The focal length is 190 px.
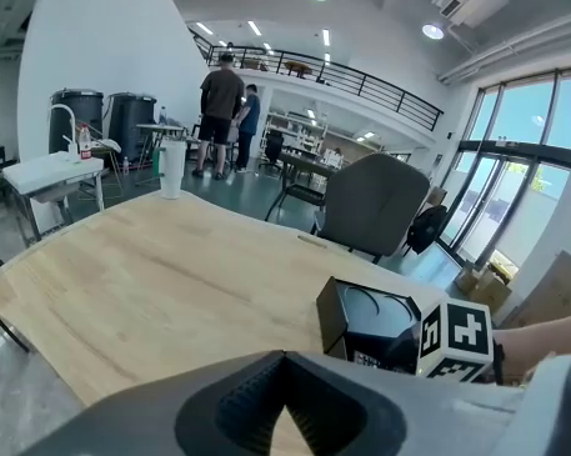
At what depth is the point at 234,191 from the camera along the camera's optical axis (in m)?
2.48

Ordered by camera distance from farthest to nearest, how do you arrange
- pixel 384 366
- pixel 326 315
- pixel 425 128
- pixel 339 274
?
1. pixel 425 128
2. pixel 339 274
3. pixel 326 315
4. pixel 384 366

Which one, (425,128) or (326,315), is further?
(425,128)

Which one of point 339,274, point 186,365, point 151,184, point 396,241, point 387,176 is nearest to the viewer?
point 186,365

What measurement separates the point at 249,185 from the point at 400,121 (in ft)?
15.54

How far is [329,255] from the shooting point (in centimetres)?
64.4

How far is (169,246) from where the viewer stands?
428 millimetres

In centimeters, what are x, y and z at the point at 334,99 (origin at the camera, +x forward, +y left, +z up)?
(481.8, -134.7, 362.7)

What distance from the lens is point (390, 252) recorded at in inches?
32.54

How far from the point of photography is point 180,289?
0.33 m

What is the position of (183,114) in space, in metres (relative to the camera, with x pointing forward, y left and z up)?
(3.535, 2.145, 2.508)

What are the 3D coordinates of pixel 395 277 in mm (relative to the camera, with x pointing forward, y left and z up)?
(652, -426, -182)

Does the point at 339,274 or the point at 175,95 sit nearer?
the point at 339,274

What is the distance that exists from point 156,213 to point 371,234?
0.84 meters

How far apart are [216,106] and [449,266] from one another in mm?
4331

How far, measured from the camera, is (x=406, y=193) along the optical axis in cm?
66.4

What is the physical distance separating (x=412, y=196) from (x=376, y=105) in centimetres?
549.8

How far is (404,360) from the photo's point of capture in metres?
0.24

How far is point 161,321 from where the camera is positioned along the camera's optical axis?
252 mm

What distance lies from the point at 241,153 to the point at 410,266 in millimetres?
3294

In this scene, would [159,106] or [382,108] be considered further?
[382,108]

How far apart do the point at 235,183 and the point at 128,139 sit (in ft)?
5.32

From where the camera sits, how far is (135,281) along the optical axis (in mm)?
301
